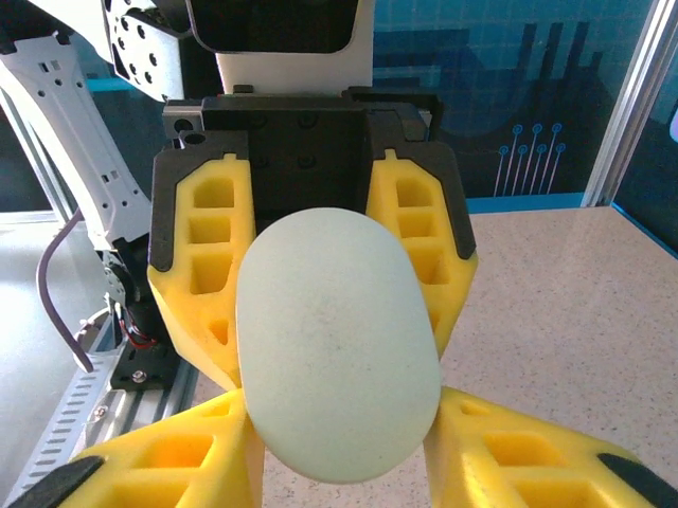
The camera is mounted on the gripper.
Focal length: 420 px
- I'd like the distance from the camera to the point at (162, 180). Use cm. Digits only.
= 11.2
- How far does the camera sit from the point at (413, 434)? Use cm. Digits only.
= 7.6
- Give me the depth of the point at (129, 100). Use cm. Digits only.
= 66.8
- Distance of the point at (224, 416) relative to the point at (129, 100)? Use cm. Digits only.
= 73.1
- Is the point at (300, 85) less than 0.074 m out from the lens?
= No
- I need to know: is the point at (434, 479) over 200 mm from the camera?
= No
